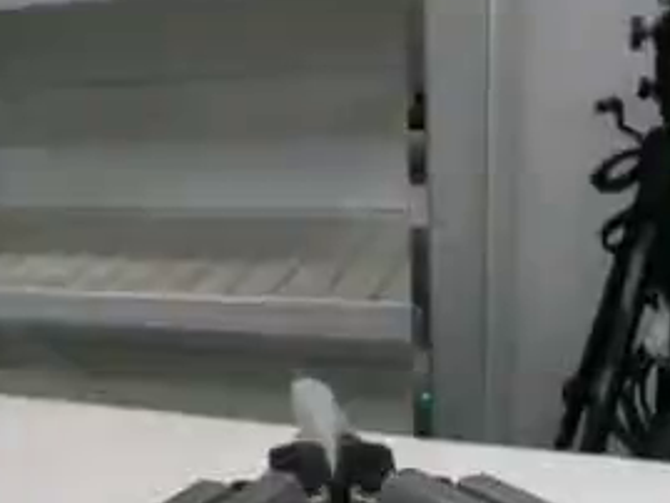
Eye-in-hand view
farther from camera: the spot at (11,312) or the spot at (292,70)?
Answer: The spot at (292,70).
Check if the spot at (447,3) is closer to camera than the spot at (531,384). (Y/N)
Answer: Y.
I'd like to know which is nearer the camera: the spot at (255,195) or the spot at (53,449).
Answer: The spot at (53,449).
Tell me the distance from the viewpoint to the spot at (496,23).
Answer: Around 117.2 centimetres.
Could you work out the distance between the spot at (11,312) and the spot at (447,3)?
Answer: Around 69.0 centimetres.
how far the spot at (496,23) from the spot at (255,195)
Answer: Around 42.9 centimetres.
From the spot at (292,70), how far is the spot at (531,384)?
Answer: Around 60.0 centimetres.
